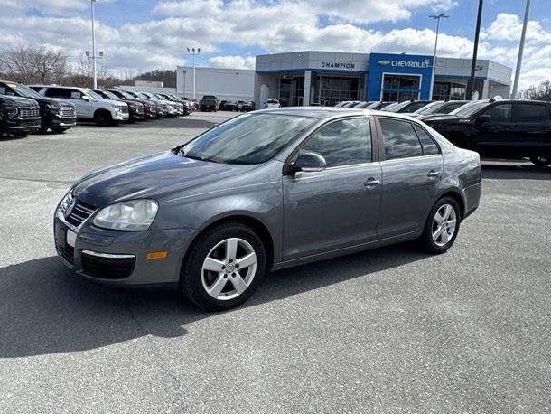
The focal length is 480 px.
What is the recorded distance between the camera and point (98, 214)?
3565 mm

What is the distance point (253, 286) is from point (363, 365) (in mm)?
1173

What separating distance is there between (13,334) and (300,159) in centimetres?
246

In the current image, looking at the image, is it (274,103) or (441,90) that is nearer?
(274,103)

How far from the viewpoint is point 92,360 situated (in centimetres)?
307

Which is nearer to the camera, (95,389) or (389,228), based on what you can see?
(95,389)

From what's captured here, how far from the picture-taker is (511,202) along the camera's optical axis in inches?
348

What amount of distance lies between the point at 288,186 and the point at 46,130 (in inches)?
675

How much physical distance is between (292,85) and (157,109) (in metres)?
41.3

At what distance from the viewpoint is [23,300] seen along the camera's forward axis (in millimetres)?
3860

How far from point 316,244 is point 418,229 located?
4.92 ft

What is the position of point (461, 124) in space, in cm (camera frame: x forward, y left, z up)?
(1217, -469, 209)

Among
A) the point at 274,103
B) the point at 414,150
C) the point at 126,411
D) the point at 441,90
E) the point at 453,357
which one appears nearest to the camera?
the point at 126,411

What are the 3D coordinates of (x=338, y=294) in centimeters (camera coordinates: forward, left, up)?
(428, -56, -77)

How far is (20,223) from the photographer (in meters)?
5.98

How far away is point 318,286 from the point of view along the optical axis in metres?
4.46

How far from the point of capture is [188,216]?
3.51 meters

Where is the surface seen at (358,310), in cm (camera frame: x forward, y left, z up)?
(395, -68, -85)

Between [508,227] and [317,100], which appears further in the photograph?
[317,100]

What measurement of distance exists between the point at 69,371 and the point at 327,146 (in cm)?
275

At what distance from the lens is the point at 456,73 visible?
5941cm

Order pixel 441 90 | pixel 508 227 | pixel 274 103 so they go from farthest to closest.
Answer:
pixel 441 90, pixel 274 103, pixel 508 227

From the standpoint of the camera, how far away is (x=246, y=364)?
309 centimetres
